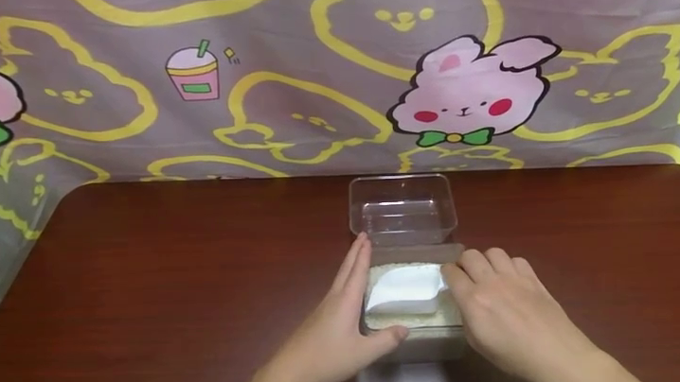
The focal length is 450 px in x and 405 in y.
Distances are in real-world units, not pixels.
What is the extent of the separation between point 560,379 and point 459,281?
0.11 m

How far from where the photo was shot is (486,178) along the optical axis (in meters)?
0.70

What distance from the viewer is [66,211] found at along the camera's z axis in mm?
707

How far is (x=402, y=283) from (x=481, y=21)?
0.30m

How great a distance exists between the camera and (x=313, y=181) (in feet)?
2.39

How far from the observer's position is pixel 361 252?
45.1 centimetres

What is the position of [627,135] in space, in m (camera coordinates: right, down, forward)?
(0.404, -0.086, 0.601)

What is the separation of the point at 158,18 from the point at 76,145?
297 millimetres

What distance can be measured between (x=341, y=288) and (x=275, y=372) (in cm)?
9.9

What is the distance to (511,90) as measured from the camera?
51.5 centimetres

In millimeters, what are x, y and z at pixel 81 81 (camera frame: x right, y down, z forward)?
(-287, -135, 521)

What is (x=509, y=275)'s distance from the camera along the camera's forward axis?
372 millimetres

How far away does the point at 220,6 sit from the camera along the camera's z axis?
0.44 metres

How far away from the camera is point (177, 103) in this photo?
546 mm

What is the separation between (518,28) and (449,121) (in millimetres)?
142

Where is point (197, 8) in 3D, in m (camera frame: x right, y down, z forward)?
(-0.137, -0.195, 0.443)

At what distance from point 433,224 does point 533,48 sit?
281 mm

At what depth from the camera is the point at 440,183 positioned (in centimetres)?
62.1
